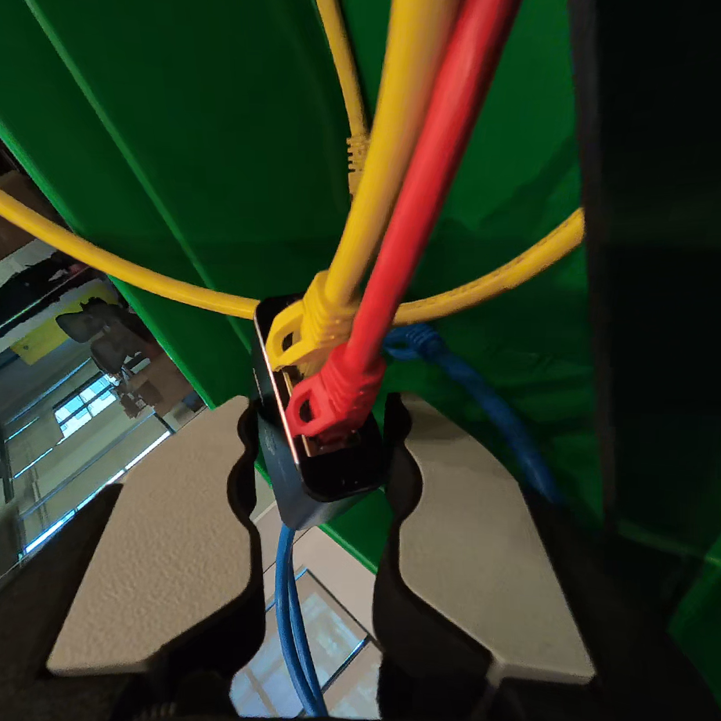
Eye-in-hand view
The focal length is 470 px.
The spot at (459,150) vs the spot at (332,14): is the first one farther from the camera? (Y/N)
N
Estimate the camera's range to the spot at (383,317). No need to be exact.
7 cm
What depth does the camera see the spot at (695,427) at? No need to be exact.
8 cm
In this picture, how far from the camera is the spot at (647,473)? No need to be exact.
7 cm
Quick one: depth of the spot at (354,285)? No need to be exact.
8 cm
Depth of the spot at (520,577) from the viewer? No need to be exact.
7 cm
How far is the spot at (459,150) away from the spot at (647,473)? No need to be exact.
5 cm
